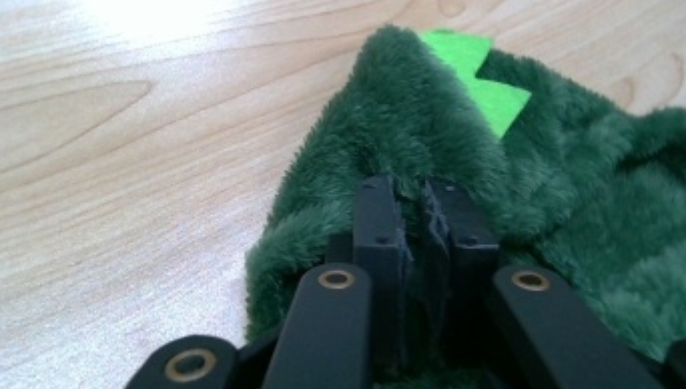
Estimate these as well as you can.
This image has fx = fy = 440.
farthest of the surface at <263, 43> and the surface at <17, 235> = The surface at <263, 43>
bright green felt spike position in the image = <474, 79>
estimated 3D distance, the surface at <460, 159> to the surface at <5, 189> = 10.2 cm
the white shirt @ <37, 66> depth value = Can't see any white shirt
